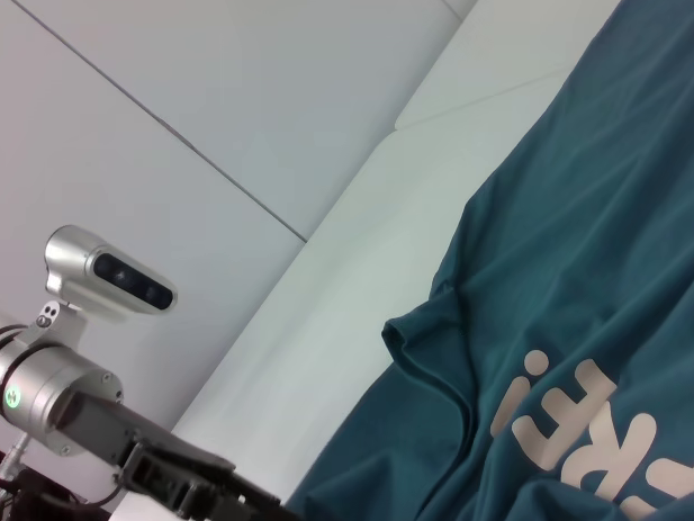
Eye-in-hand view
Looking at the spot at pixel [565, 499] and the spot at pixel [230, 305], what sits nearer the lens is the spot at pixel [565, 499].
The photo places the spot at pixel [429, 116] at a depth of 814 millimeters.
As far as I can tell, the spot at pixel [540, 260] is 415 millimeters from the camera.
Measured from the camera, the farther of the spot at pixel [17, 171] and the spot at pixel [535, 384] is the spot at pixel [17, 171].
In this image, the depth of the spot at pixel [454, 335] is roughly 421 millimeters.
